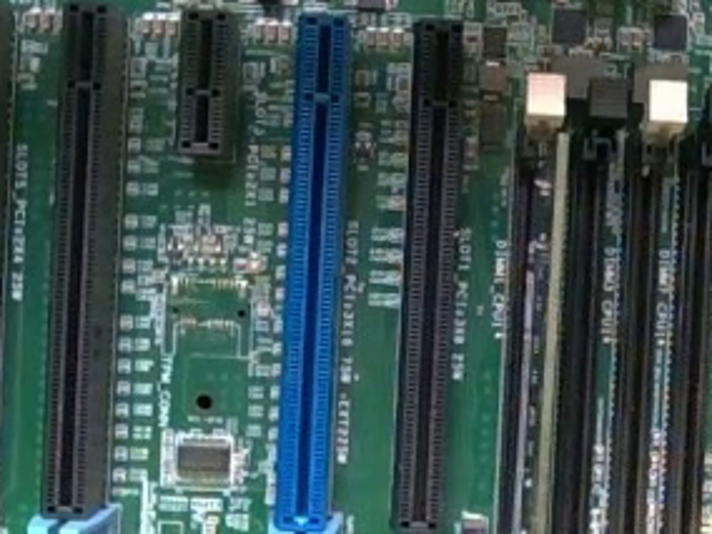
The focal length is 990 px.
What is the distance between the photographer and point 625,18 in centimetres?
18.0

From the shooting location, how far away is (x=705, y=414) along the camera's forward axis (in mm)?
177

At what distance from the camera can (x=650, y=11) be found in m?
0.180

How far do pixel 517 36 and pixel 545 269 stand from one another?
0.143 ft

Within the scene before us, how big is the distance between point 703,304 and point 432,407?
5.3cm

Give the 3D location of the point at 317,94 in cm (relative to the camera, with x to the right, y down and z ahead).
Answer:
(-0.6, -3.0, 17.4)

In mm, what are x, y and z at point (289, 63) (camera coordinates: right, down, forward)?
(-12, -37, 184)

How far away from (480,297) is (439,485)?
3.5 centimetres

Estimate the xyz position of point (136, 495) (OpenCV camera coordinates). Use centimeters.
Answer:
(-4.0, 4.2, 18.5)

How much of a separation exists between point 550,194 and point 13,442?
0.355 ft

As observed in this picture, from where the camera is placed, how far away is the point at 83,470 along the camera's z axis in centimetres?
17.7

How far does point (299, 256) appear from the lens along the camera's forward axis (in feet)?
0.569

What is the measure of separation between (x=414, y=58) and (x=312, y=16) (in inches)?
0.77

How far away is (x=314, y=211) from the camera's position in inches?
6.88

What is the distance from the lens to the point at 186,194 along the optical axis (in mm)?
185

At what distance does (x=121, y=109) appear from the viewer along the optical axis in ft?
0.597

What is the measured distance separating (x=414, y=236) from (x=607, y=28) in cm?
5.4

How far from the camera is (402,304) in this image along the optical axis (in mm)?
180
